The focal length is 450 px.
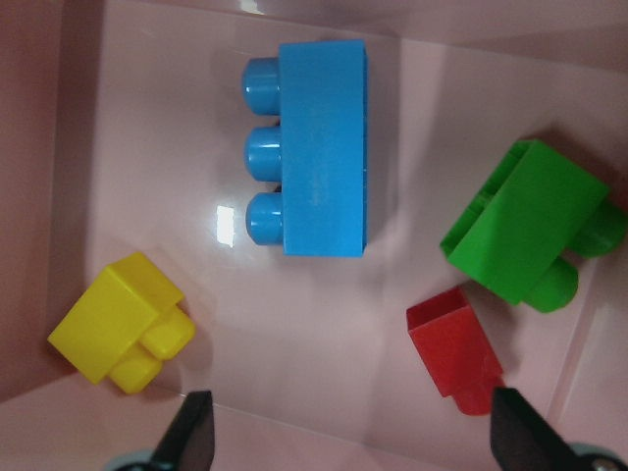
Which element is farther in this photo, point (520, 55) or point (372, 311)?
point (372, 311)

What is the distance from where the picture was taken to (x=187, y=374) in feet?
0.904

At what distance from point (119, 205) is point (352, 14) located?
6.52 inches

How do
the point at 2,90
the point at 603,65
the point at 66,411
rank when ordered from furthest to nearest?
the point at 66,411
the point at 2,90
the point at 603,65

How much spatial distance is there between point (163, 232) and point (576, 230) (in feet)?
0.690

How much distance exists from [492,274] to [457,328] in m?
0.031

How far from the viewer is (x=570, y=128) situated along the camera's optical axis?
0.214 metres

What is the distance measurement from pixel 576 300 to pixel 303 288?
14.1 cm

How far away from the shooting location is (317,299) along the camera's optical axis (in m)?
0.252

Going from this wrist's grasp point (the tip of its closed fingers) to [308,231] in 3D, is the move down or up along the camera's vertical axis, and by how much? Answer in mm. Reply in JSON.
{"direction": "up", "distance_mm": 61}

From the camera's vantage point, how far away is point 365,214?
22.3 centimetres

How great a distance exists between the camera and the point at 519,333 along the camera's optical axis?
236 mm

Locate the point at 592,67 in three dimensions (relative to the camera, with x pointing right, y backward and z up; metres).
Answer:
(0.125, -0.208, 0.076)

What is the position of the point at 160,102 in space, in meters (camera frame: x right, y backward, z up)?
(-0.087, -0.246, 0.071)

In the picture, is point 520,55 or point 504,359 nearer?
point 520,55

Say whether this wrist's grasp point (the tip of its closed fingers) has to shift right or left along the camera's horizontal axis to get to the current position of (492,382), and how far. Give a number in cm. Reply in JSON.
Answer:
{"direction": "right", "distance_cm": 7.1}

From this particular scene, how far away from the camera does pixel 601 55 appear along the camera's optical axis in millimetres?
195

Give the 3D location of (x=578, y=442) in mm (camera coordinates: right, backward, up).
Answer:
(138, -241, -112)

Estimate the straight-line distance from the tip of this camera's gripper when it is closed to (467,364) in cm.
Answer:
8.1

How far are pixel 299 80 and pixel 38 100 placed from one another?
0.499ft

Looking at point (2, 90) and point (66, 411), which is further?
point (66, 411)

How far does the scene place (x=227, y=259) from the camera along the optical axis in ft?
0.844

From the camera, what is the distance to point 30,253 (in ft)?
0.849

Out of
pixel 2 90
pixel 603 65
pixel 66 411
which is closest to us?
pixel 603 65

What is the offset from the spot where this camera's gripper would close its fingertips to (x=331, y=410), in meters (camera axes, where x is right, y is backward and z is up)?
(-0.004, -0.104, -0.043)

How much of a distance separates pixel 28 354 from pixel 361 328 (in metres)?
0.203

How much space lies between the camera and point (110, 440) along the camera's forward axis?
24.0cm
